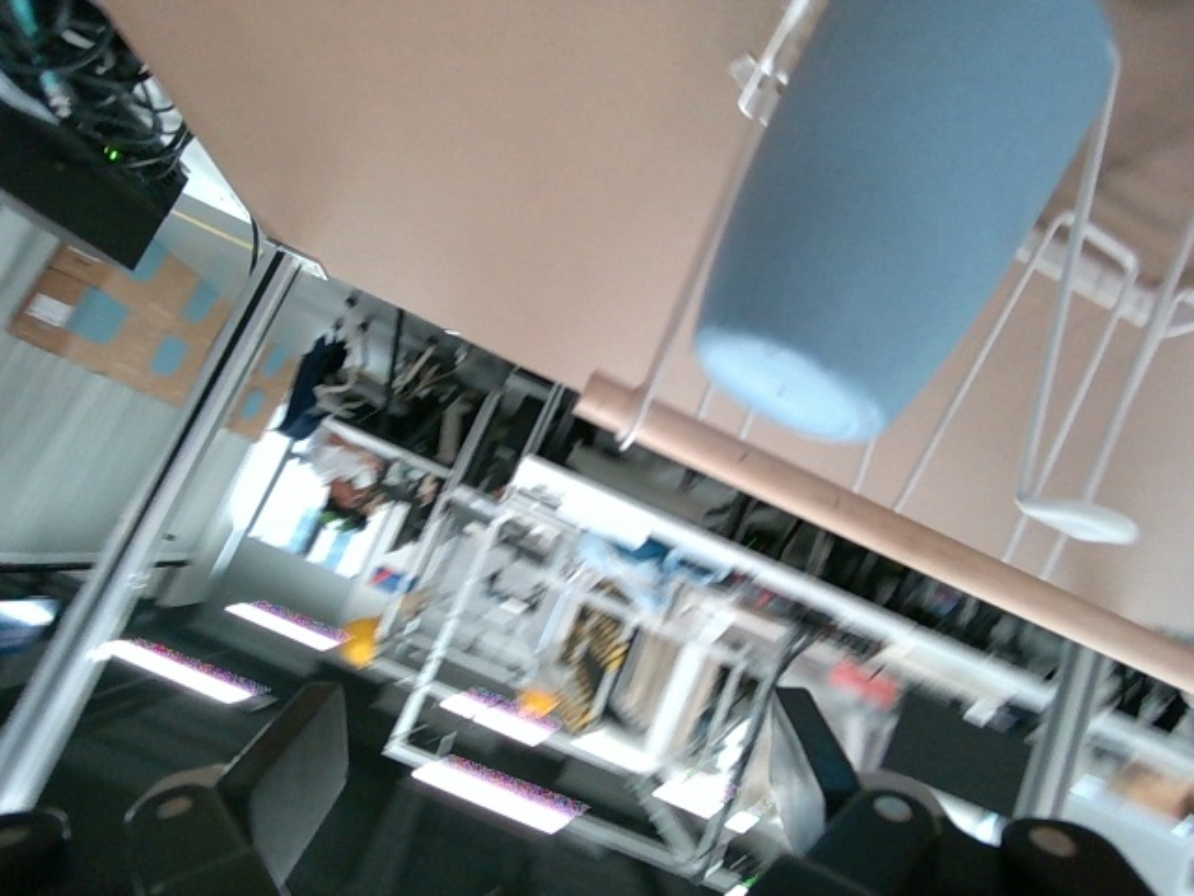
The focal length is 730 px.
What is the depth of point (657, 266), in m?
0.51
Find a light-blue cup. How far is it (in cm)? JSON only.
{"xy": [896, 208], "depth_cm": 15.6}
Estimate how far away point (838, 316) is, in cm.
15.5
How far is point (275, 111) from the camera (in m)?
0.52
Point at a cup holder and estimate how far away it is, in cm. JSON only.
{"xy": [1079, 523], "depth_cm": 18.6}
